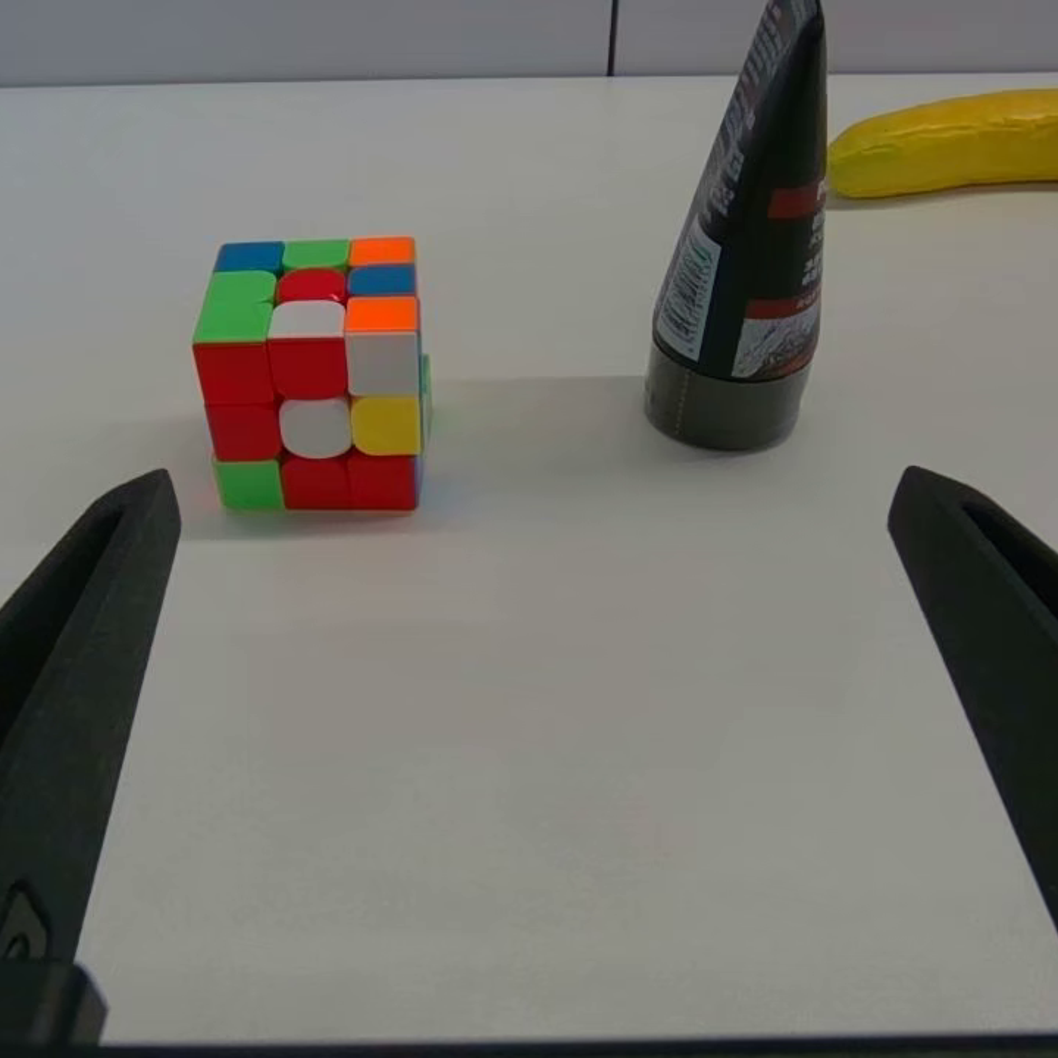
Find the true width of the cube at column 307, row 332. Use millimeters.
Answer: 58 millimeters.
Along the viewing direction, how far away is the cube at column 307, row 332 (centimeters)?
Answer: 23.1 centimeters.
